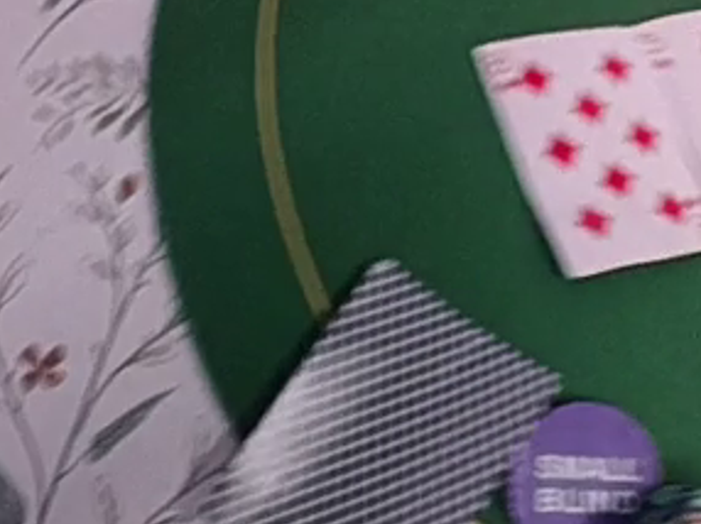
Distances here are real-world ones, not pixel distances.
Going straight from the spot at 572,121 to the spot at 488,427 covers 10.4 cm.
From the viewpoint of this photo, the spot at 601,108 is 26.2 cm away.
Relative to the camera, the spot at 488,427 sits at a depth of 21.9 cm.
